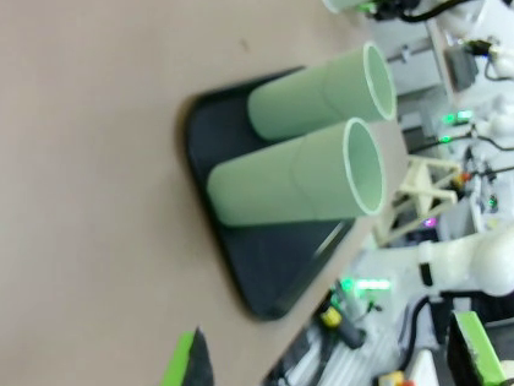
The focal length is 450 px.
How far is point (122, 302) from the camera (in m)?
0.332
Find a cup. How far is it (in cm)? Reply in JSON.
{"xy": [322, 175], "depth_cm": 36.7}
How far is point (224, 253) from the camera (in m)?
0.450
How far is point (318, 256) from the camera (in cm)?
60.5
